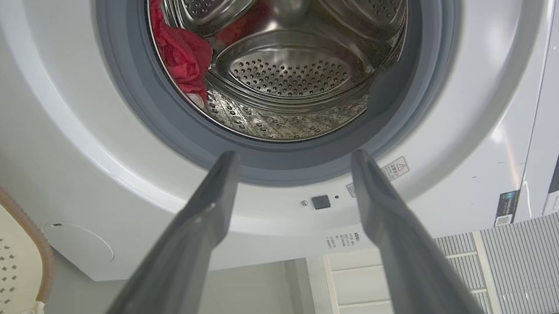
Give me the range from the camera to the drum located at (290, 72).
28.7 inches

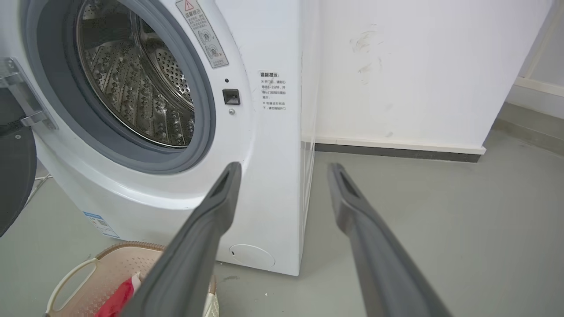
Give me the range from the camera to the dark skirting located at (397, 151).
36.7 inches

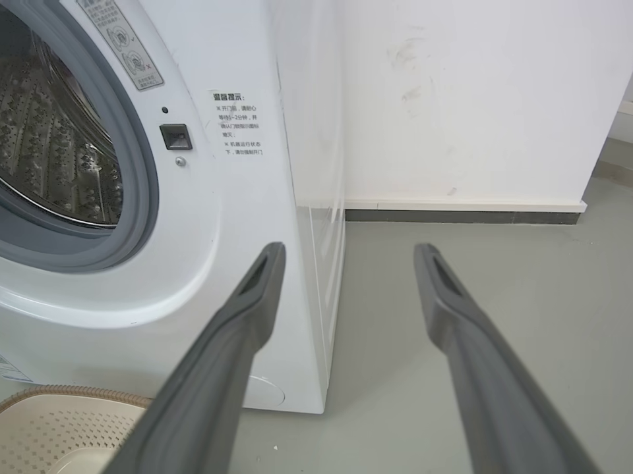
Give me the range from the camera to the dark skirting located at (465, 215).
36.6 inches

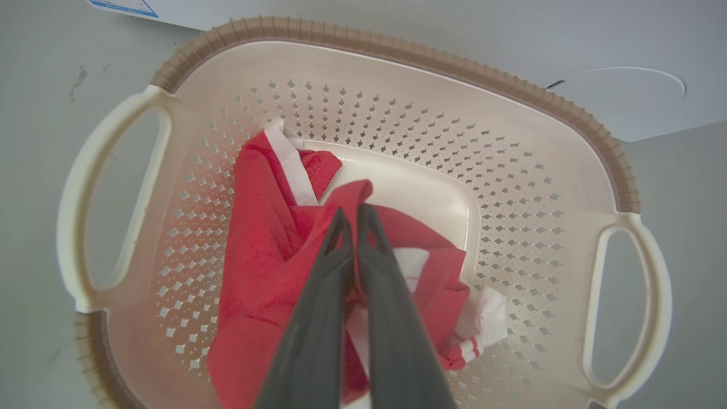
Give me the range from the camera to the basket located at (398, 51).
6.6 inches

